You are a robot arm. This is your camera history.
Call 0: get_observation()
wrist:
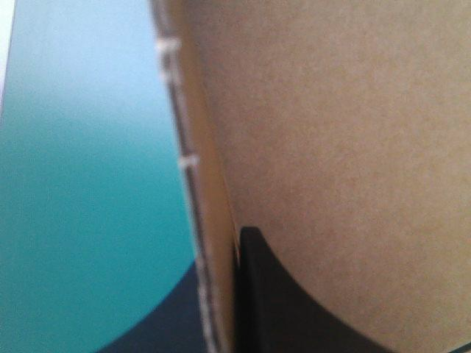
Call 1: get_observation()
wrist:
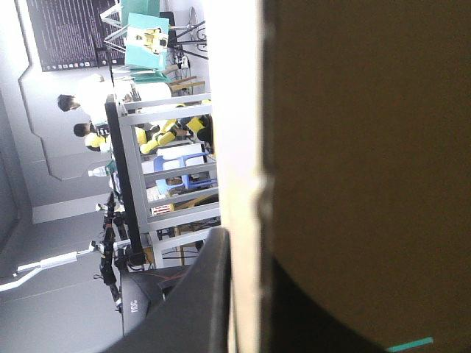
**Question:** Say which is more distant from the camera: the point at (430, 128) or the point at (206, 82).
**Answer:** the point at (206, 82)

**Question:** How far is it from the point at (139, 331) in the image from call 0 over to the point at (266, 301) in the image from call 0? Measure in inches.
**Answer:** 1.0 inches

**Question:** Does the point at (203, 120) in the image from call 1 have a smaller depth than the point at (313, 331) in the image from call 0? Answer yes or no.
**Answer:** no

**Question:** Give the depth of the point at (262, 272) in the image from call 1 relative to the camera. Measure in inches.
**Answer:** 3.4 inches

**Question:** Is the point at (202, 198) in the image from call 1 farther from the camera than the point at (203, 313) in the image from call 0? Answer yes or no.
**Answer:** yes

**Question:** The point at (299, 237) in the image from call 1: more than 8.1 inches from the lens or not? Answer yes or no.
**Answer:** no

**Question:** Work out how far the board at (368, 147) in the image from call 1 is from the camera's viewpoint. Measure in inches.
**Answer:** 3.5 inches

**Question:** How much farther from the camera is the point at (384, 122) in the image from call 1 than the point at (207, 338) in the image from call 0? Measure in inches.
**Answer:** 1.0 inches

